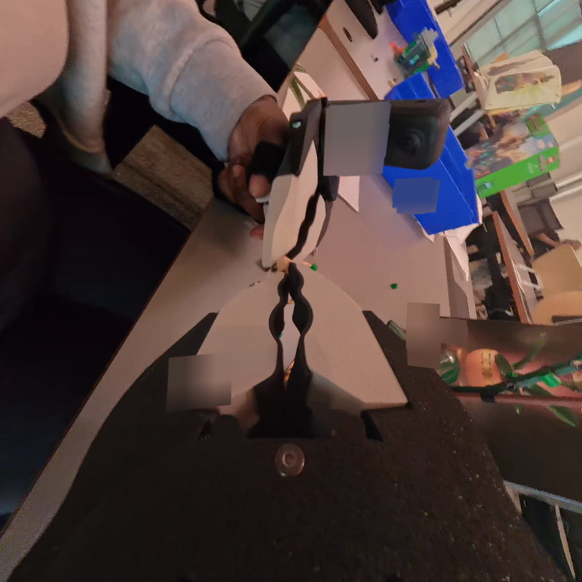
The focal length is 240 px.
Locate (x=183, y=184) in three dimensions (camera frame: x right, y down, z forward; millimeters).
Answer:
(-441, -436, 1001)

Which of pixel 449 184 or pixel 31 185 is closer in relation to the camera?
pixel 31 185

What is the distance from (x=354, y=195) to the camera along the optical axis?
1.371 ft

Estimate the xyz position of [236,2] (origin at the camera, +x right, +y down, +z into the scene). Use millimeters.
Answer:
(-164, -864, 732)

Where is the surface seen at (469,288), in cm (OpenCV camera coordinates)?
(54.0, -0.9, 73.9)

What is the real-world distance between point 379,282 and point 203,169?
3.330 ft

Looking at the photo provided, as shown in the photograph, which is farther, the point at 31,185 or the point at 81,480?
the point at 31,185

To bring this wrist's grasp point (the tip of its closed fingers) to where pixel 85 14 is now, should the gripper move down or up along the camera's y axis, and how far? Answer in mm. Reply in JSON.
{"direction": "up", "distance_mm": 182}

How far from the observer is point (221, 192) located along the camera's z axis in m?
0.231

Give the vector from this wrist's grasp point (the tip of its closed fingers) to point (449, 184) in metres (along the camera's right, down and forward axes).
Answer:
(0.316, -0.200, 0.341)

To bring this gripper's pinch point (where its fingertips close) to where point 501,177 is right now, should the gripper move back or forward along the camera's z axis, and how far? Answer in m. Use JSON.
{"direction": "forward", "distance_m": 0.682}

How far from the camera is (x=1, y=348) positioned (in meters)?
0.204

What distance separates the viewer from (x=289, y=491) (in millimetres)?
45

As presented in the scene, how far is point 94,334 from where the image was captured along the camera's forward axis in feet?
0.852

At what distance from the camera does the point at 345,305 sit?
0.098 m

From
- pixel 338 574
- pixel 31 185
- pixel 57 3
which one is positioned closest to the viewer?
pixel 338 574

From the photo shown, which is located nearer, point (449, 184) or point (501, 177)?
point (449, 184)

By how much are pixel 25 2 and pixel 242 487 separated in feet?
0.784

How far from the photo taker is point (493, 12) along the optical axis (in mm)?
4485

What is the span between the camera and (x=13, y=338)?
212 mm

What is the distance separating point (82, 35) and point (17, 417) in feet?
0.979

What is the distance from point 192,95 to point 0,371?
279 mm

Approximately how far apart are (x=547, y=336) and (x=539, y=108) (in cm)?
736.0

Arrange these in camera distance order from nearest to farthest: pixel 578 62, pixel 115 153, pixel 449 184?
pixel 115 153
pixel 449 184
pixel 578 62

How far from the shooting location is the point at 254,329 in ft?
0.281

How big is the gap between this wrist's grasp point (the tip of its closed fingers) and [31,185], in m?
0.248

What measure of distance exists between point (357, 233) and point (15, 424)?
43.3 centimetres
